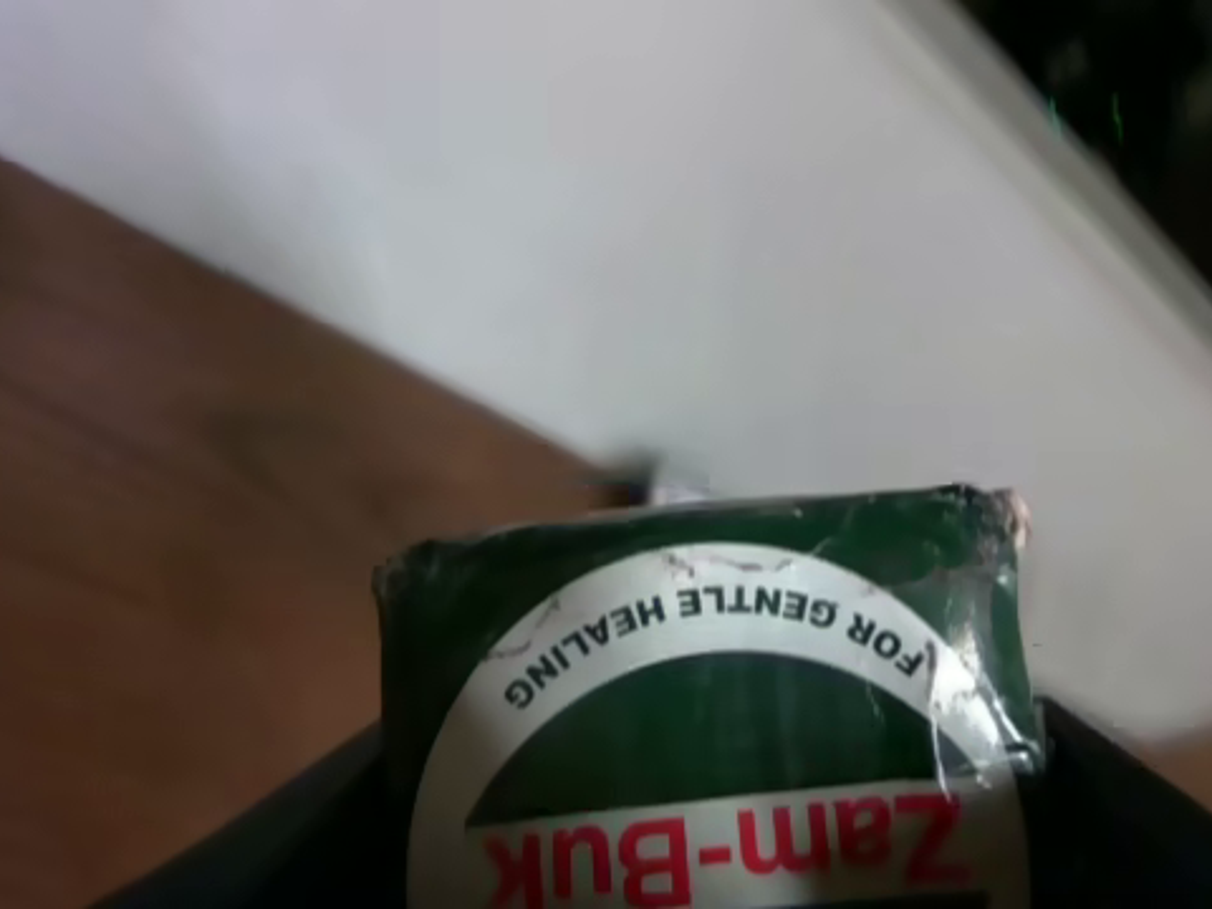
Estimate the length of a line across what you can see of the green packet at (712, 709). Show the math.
Physical size ~ 6.0 cm
Endpoints: (384, 727), (1030, 693)
Apparent size = sqrt((1030 - 384)**2 + (727 - 693)**2) = 647 px
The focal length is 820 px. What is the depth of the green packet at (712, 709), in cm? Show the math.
Depth = focal length * physical size / apparent size = 820 * 6.0 / 647 = 7.6 cm
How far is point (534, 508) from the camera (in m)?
0.575
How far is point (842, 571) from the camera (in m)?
0.077
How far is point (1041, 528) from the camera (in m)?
0.674
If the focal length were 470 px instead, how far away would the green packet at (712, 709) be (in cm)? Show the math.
Depth = focal length * physical size / apparent size = 470 * 6.0 / 647 = 4.4 cm
